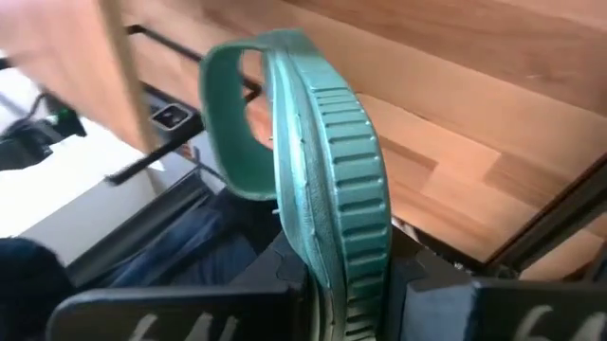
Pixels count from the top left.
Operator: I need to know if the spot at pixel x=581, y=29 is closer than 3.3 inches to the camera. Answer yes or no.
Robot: No
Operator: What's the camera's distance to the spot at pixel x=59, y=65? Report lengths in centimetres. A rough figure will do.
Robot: 23
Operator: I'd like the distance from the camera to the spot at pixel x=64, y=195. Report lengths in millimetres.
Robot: 2649
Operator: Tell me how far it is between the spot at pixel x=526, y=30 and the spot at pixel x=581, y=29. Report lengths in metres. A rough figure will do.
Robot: 0.03
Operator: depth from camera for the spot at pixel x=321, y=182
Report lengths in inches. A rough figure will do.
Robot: 3
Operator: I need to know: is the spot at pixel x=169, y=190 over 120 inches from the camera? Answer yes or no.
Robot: No
